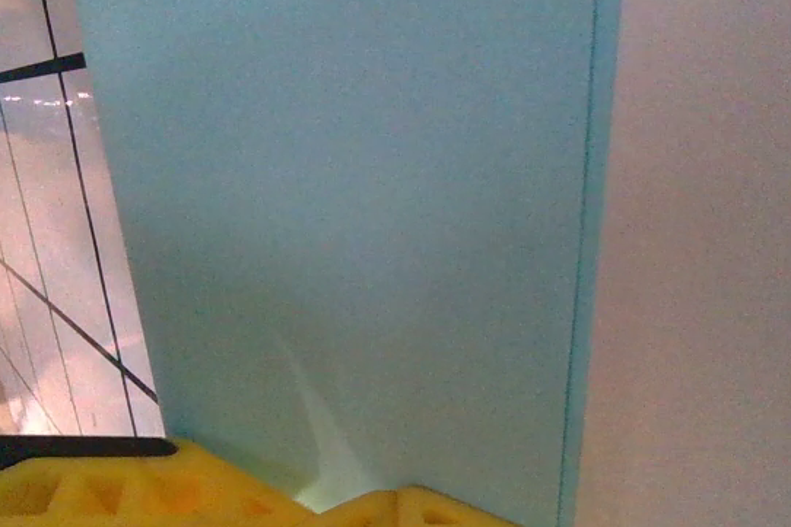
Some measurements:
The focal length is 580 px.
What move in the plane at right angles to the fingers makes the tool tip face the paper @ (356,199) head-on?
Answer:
Left: 1 centimeter, up: 5 centimeters
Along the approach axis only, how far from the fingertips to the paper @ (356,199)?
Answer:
1 centimeter
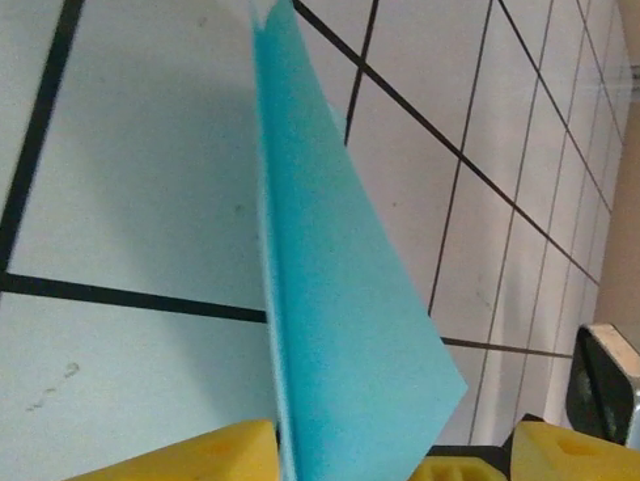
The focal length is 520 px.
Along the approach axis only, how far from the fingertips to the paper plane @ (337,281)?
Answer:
6 centimeters
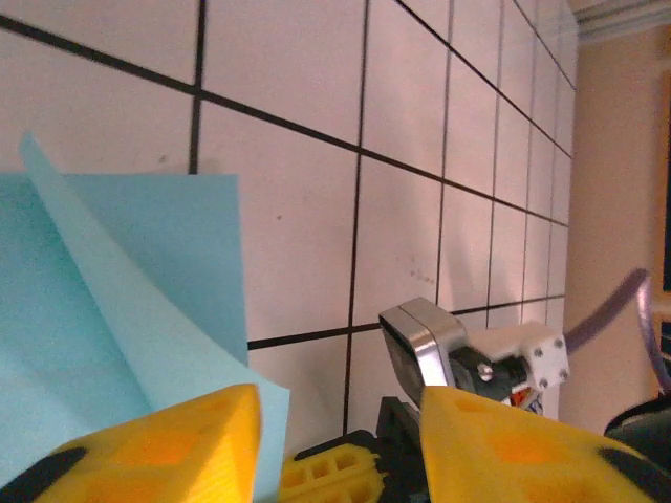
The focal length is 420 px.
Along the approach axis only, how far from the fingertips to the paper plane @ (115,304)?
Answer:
5 centimeters
